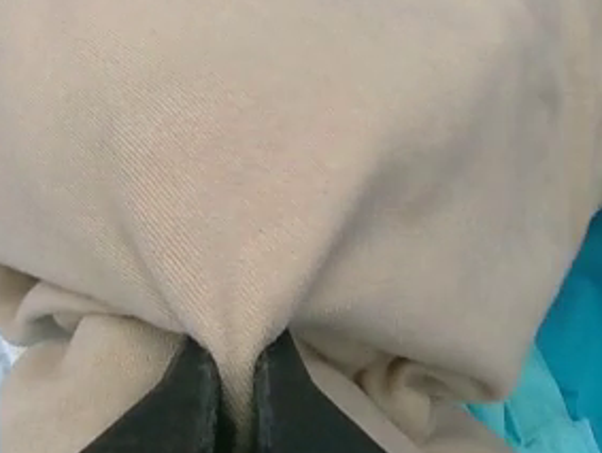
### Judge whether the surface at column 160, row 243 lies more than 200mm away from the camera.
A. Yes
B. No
B.

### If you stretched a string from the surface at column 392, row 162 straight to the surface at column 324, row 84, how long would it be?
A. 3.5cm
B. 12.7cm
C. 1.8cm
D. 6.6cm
C.

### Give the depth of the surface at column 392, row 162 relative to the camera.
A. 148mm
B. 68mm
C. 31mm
A.

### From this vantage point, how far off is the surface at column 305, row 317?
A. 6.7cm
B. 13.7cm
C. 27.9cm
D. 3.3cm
B.

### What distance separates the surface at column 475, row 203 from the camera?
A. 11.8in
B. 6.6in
B.

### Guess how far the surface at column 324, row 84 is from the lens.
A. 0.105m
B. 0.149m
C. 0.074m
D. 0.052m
B.

